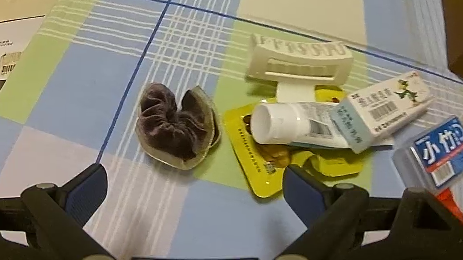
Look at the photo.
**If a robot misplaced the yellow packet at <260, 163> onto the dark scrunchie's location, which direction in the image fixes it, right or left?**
right

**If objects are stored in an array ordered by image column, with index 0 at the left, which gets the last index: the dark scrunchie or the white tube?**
the white tube

